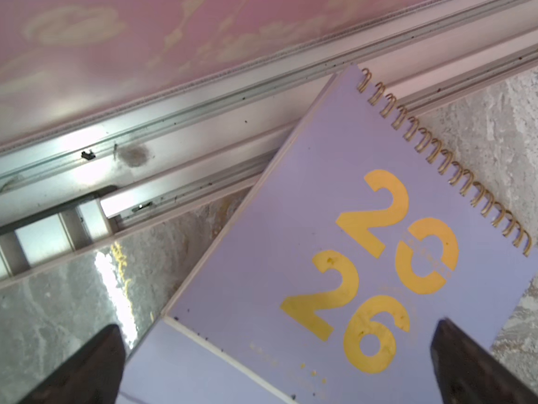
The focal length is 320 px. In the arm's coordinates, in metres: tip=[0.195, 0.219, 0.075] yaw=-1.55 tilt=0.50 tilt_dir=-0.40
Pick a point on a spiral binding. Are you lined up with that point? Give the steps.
Spiral binding: at (415, 129)
Going straight down, the gripper lands at: (257, 278)
Error right in the picture ~ 0.081 m
Error up in the picture ~ 0.063 m
Picture right, in the arm's axes = (cos(yaw), sin(yaw)) = (cos(-1.55), sin(-1.55)) = (0.021, -1.000)
Picture up, in the arm's axes = (-sin(yaw), cos(yaw)) = (1.000, 0.021)
Move = error right * picture right + error up * picture up = 0.081 * (0.021, -1.000) + 0.063 * (1.000, 0.021) = (0.065, -0.080) m
Goal = tip + move = (0.195, 0.219) + (0.065, -0.080) = (0.260, 0.139) m
Length of the move = sqrt(0.065**2 + (-0.080)**2) = 0.103 m
Lined up (within 0.02 m)? 0.103 >= 0.02, so no
